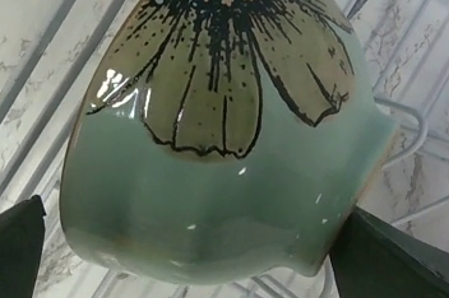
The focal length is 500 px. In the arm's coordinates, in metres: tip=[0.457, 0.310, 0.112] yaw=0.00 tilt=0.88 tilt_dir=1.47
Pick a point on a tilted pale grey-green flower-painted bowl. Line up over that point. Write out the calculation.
Tilted pale grey-green flower-painted bowl: pixel (218, 168)
Where the gripper would land: (183, 213)
Gap right in the picture ≈ 0.004 m
Gap up in the picture ≈ 0.015 m
Picture right, in the arm's axes = (cos(yaw), sin(yaw)) = (cos(0.00), sin(0.00)) = (1.000, 0.000)
Picture up, in the arm's axes = (-sin(yaw), cos(yaw)) = (0.000, 1.000)
Move = gap right * picture right + gap up * picture up = 0.004 * (1.000, 0.000) + 0.015 * (0.000, 1.000) = (0.004, 0.015) m
New position = tip + move = (0.457, 0.310) + (0.004, 0.015) = (0.461, 0.325) m
Length of the move = sqrt(0.004^2 + 0.015^2) = 0.016 m
Already lined up (within 0.02 m)? 0.016 < 0.02, so yes
